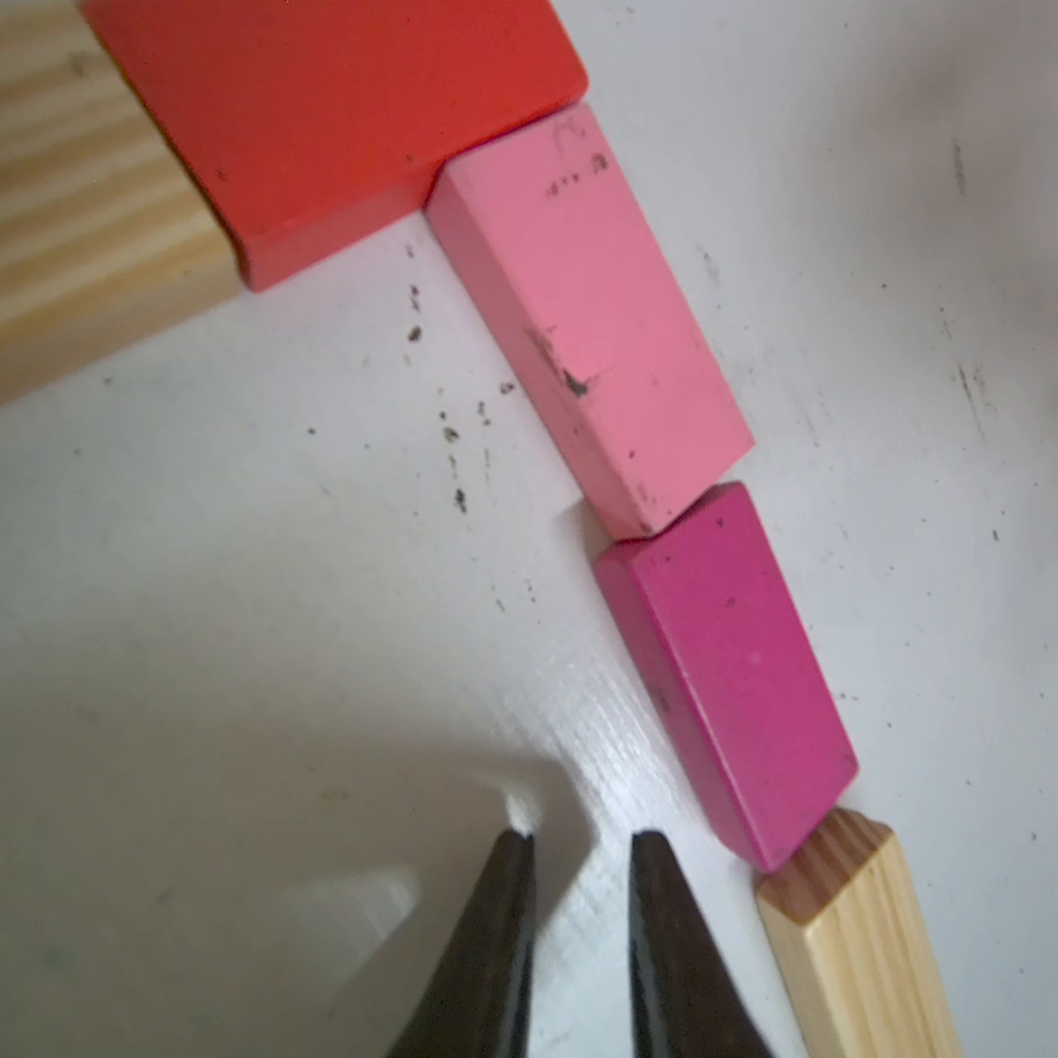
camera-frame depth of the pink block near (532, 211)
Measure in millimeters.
roughly 90 millimeters
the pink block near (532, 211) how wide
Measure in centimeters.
roughly 3.2 centimeters
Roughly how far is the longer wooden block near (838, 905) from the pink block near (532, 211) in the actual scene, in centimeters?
roughly 12.8 centimeters
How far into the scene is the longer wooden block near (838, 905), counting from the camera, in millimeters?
roughly 112 millimeters
